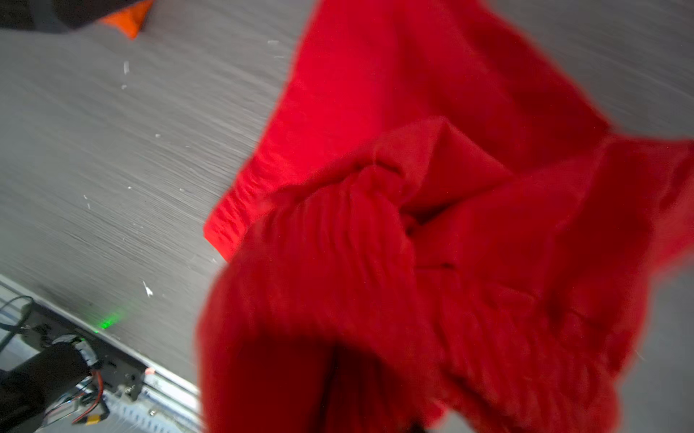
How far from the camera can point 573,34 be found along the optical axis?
7.18 inches

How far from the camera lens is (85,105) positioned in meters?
0.267

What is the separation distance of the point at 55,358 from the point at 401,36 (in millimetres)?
537

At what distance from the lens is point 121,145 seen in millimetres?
271

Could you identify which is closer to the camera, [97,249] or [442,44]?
[442,44]

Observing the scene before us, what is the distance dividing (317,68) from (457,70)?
0.376 ft

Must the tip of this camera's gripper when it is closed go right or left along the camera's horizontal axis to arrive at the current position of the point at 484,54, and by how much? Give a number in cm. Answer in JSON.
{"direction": "right", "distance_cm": 11.8}

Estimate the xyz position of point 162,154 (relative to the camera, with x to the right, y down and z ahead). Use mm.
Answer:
(-185, -65, 265)

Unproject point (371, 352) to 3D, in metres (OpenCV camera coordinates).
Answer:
(0.011, 0.035, 0.068)

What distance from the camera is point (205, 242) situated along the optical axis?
28.2 centimetres

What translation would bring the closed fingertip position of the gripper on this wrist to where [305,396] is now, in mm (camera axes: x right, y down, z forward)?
(-6, -5, -28)

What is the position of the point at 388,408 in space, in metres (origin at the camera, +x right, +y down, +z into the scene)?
(0.015, 0.047, 0.065)

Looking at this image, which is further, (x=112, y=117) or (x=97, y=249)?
(x=97, y=249)

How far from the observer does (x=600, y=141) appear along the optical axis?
18.7 cm

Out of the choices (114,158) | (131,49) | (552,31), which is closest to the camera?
(552,31)

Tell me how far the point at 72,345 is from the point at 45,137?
266mm

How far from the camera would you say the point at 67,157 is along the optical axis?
0.944 ft

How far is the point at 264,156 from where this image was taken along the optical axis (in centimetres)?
24.1

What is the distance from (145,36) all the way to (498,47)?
1.044 feet

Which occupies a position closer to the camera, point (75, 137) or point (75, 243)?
point (75, 137)

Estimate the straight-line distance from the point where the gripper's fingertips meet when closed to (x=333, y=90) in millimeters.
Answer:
196

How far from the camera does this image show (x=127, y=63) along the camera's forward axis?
0.812ft

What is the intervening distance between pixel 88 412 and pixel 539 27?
2.195ft

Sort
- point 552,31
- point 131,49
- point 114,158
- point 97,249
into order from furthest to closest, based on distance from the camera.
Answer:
point 97,249 → point 114,158 → point 131,49 → point 552,31

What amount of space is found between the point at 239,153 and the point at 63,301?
35.4 cm

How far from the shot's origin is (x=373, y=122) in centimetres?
20.8

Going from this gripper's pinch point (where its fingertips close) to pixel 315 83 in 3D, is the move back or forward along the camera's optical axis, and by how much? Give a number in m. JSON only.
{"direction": "forward", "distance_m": 0.122}
